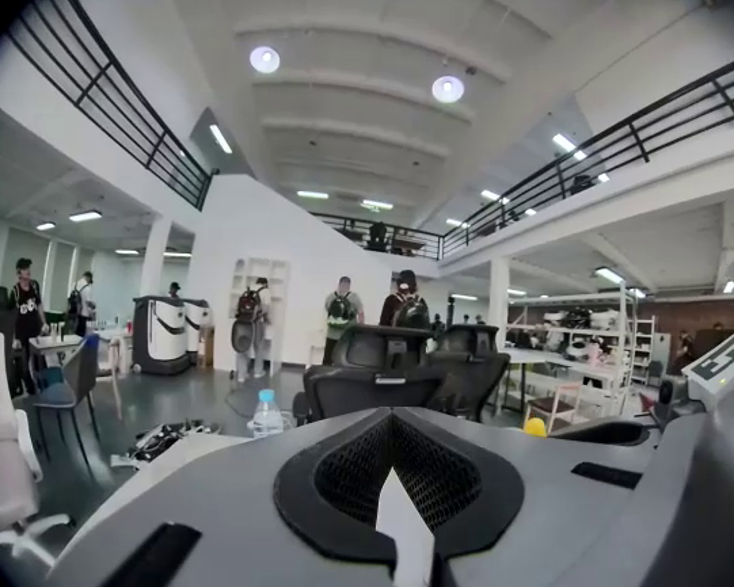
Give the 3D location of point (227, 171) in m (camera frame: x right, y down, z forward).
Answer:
(-3.411, -2.976, 4.186)

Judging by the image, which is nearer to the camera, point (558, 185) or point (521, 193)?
point (558, 185)

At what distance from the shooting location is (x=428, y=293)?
5906mm

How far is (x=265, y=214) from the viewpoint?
3.521 metres

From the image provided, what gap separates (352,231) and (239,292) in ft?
10.702

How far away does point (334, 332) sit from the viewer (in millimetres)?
2619

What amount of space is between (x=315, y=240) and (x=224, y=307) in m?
1.934

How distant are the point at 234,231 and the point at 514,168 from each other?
612.6 centimetres

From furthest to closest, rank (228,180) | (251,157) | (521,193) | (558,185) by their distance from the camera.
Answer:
(251,157) → (228,180) → (521,193) → (558,185)

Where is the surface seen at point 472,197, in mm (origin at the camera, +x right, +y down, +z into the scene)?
(2913, -2775, 5095)

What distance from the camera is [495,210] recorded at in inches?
144.98

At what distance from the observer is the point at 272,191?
142.75 inches

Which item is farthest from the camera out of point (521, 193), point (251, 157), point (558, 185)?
point (251, 157)

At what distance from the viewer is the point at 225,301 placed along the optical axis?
3.119 meters

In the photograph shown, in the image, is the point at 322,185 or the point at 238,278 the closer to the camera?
the point at 238,278

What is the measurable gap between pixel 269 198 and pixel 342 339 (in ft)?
12.926

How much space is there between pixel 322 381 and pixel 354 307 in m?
2.298

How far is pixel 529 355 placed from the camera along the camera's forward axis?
230.4 centimetres

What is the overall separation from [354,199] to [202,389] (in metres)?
6.574

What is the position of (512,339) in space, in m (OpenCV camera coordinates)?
(2.671, 0.830, 3.191)

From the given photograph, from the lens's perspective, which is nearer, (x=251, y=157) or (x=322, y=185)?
(x=251, y=157)

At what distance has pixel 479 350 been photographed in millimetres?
873

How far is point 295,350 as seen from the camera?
3332 millimetres
